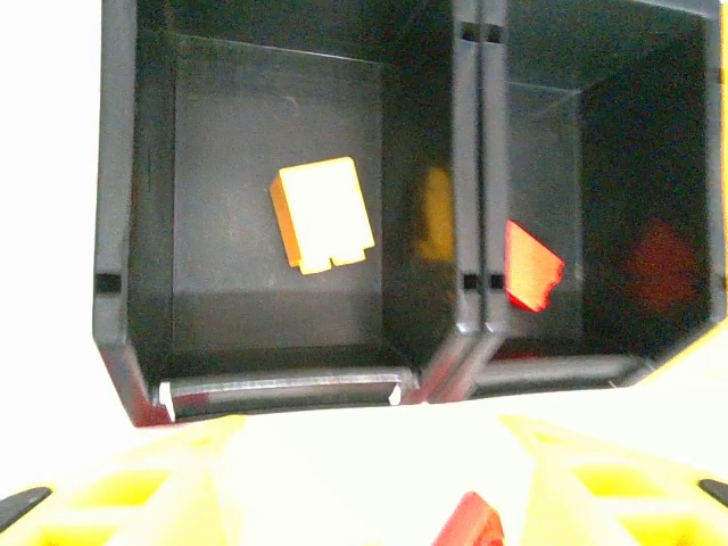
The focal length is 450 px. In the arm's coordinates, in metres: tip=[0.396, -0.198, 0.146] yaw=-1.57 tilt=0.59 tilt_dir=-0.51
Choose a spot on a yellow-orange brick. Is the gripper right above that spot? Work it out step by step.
Yellow-orange brick: at (325, 214)
Where the gripper would land: (304, 374)
Gap right in the picture ≈ 0.010 m
Gap up in the picture ≈ 0.064 m
Picture right, in the arm's axes = (cos(yaw), sin(yaw)) = (cos(-1.57), sin(-1.57)) = (0.001, -1.000)
Picture up, in the arm's axes = (-sin(yaw), cos(yaw)) = (1.000, 0.001)
Move = gap right · picture right + gap up · picture up = 0.010 · (0.001, -1.000) + 0.064 · (1.000, 0.001) = (0.064, -0.010) m
Goal = tip + move = (0.396, -0.198) + (0.064, -0.010) = (0.460, -0.208) m
Length of the move = √(0.064² + (-0.010)²) = 0.065 m
Lined up (within 0.02 m)? 0.065 ≥ 0.02, so no
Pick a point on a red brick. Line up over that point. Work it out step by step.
Red brick: at (534, 265)
Where the gripper would land: (304, 374)
Gap right in the picture ≈ 0.125 m
Gap up in the picture ≈ 0.046 m
Picture right, in the arm's axes = (cos(yaw), sin(yaw)) = (cos(-1.57), sin(-1.57)) = (0.001, -1.000)
Picture up, in the arm's axes = (-sin(yaw), cos(yaw)) = (1.000, 0.001)
Move = gap right · picture right + gap up · picture up = 0.125 · (0.001, -1.000) + 0.046 · (1.000, 0.001) = (0.046, -0.125) m
Goal = tip + move = (0.396, -0.198) + (0.046, -0.125) = (0.442, -0.323) m
Length of the move = √(0.046² + (-0.125)²) = 0.133 m
Lined up to begin with (within 0.02 m)? 0.133 ≥ 0.02, so no
